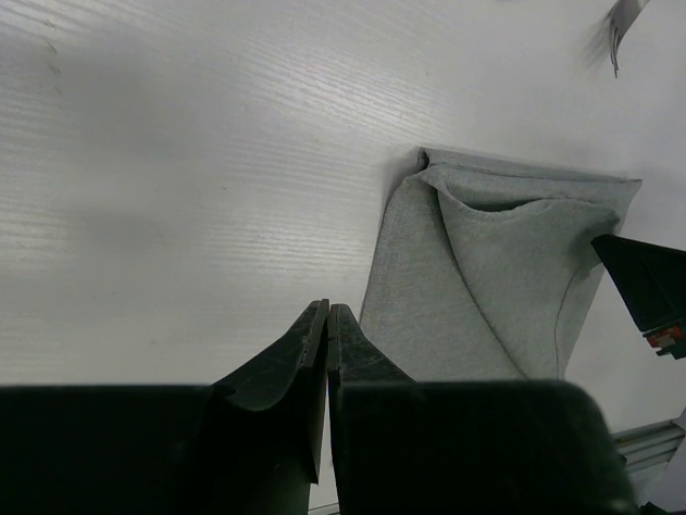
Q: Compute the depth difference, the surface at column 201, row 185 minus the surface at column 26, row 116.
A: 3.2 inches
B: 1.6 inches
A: B
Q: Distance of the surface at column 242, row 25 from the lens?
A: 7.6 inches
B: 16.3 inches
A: A
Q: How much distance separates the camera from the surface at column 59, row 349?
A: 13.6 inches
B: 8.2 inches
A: B
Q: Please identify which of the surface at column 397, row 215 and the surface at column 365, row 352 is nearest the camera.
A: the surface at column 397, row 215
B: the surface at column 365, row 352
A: B
